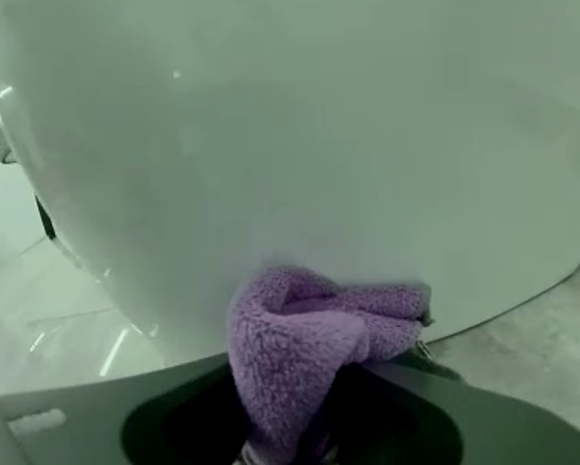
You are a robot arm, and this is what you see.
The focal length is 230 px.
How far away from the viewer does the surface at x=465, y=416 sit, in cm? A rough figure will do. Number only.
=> 4
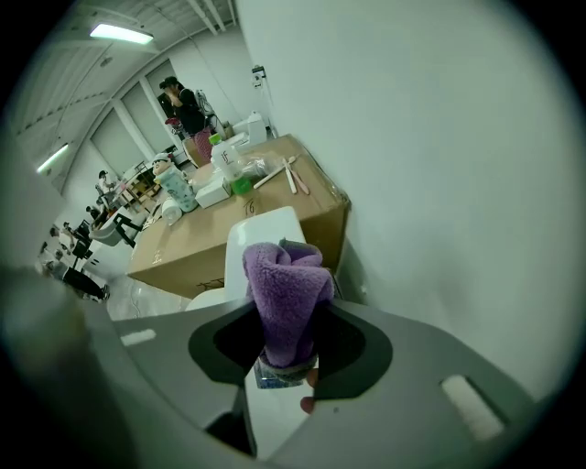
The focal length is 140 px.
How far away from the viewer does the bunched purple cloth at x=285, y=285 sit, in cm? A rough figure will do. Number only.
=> 7
